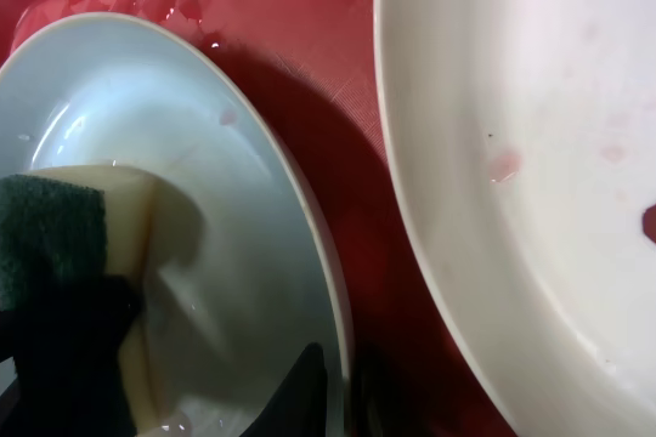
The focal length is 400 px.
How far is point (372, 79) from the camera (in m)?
0.090
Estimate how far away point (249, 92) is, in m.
0.106
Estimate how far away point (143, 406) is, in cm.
12.3
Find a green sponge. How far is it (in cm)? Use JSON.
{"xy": [47, 223], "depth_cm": 10.4}
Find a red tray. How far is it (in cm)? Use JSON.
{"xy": [290, 46], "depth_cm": 9.9}
